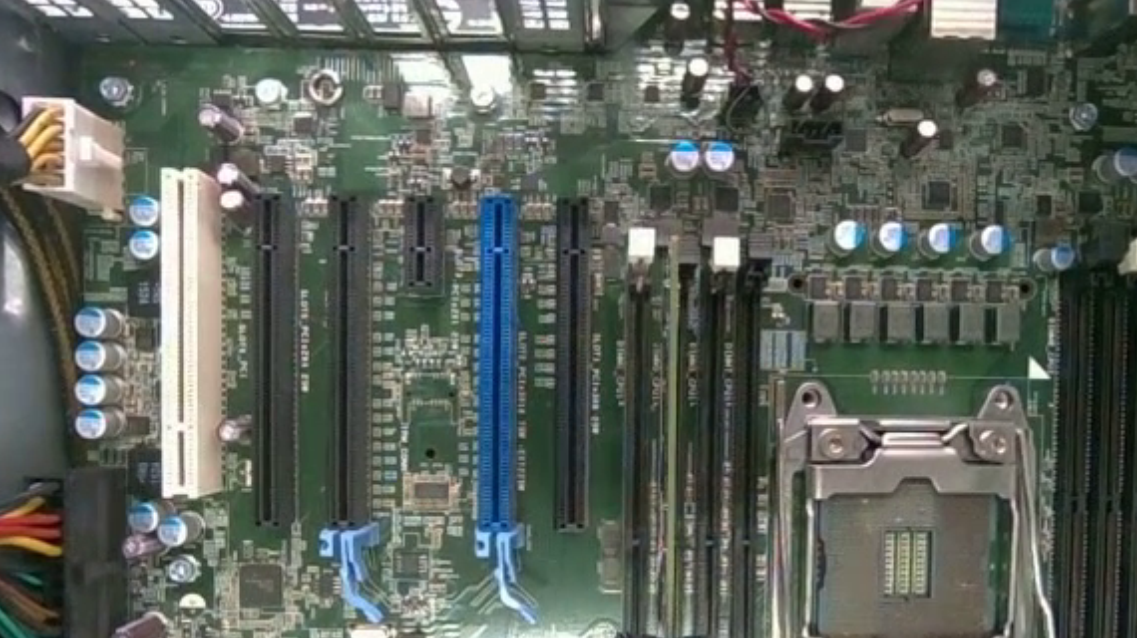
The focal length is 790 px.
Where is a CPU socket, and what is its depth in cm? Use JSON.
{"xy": [908, 605], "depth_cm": 22.3}
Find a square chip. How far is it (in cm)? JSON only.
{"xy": [258, 577], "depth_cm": 21.9}
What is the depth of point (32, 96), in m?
0.204
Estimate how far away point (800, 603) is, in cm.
22.3
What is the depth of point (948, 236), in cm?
21.5
